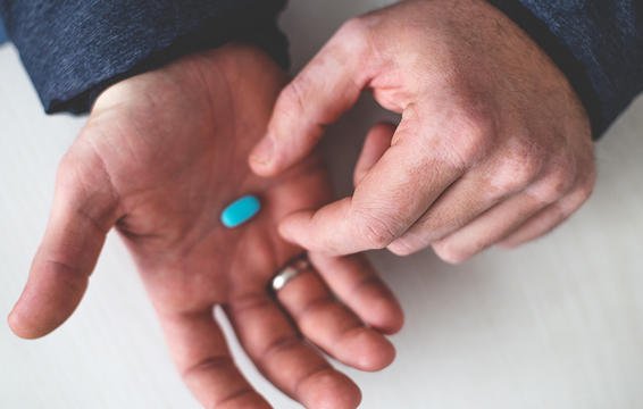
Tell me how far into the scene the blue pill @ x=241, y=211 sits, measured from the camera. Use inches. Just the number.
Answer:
15.2
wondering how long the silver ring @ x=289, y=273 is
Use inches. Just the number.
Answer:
0.7
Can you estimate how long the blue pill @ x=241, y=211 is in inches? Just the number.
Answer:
0.7
